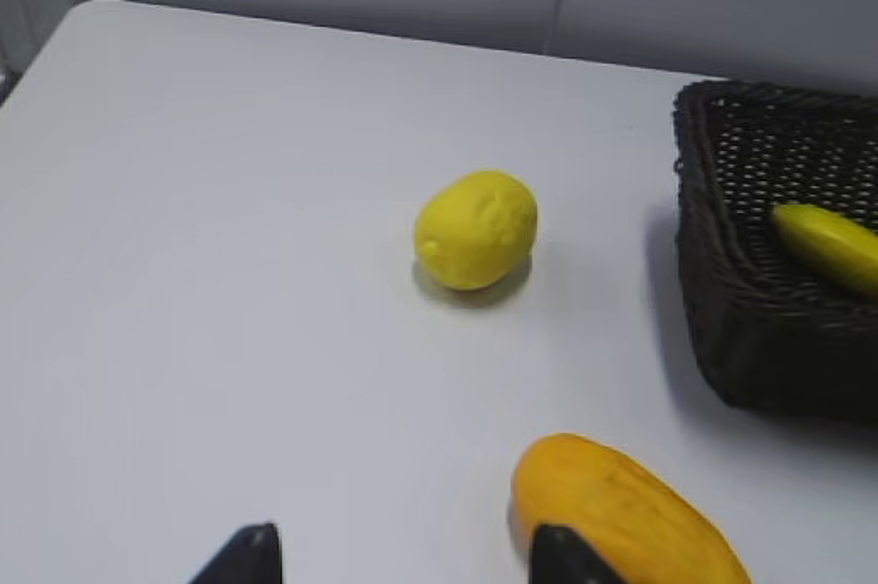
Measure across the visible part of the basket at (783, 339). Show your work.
Physical size ≈ 19.0 cm
Edges: (799, 89), (799, 417)
Apparent size = 417 - 89 = 328 px
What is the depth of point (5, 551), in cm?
36.3
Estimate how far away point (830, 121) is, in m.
0.475
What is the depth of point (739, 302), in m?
0.380
